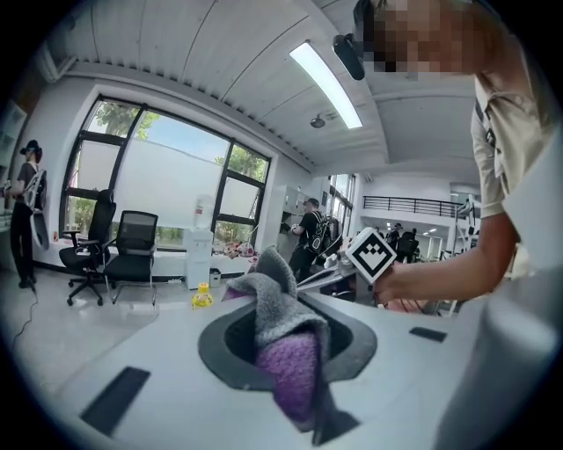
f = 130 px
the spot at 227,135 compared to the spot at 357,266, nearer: the spot at 357,266
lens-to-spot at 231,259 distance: 2.22 metres
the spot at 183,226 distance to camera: 1.94 metres
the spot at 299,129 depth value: 2.13 metres
